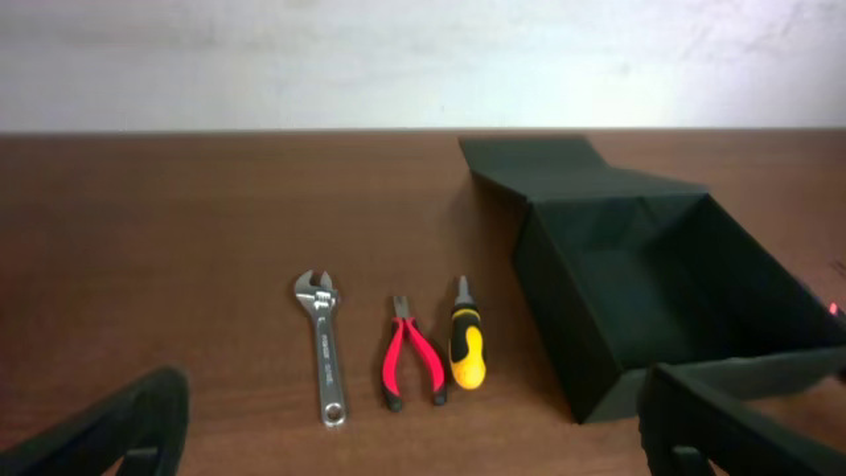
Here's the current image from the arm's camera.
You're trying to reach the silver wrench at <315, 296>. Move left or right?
Looks like left.
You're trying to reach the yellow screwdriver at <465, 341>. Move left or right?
Looks like right.
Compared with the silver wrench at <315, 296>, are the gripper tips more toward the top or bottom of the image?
The gripper tips are closer to the bottom edge than the silver wrench at <315, 296>.
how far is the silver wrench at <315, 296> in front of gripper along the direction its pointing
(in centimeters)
25.3cm along the approach axis.
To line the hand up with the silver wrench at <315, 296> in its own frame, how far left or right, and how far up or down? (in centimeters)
To line the gripper up with the silver wrench at <315, 296> in its own frame, it should move 9.8cm to the left and 14.5cm down.
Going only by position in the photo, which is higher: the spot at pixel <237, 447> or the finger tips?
In the photo, the finger tips appear higher than the spot at pixel <237, 447>.
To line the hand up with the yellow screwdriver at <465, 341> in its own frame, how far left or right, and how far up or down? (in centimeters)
The gripper should go 3.4cm to the right and 15.4cm down.
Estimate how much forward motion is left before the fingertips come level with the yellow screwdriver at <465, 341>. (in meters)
Something like 0.203m.
